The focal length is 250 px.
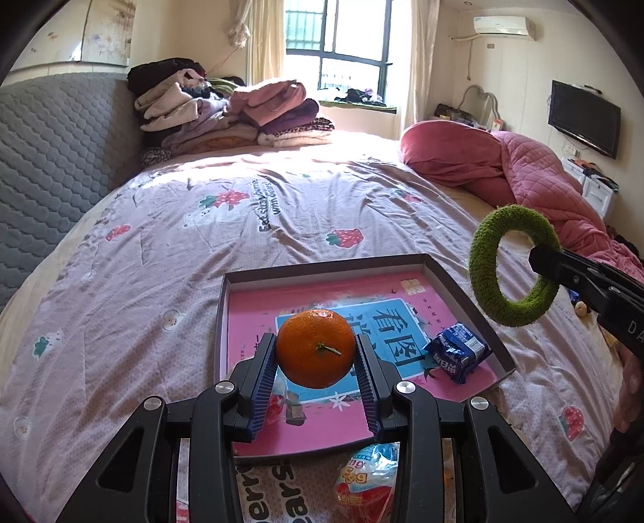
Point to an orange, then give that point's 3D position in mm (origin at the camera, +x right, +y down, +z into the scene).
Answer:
(315, 348), at (-1, 30, 102)

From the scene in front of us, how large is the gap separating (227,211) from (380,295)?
1.150 feet

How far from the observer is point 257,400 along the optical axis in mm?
77

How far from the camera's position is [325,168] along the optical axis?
704mm

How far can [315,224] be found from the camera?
46.1 centimetres

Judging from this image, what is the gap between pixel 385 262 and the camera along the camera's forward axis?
35.2cm

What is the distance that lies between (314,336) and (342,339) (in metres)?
0.012

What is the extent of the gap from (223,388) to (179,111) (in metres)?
1.233

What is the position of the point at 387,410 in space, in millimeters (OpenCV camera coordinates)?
(23, 44, 71)

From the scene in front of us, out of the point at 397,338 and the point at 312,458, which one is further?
the point at 397,338

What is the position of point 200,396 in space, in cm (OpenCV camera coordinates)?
(-4.0, 4.1, 7.0)

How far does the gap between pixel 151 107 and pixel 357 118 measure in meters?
2.283

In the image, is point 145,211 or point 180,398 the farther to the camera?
point 145,211

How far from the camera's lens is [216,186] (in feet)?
1.894

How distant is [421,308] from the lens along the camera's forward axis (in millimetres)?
308

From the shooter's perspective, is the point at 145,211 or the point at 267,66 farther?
the point at 267,66

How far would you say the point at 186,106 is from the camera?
81.8 centimetres

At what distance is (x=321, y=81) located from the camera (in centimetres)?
255.3
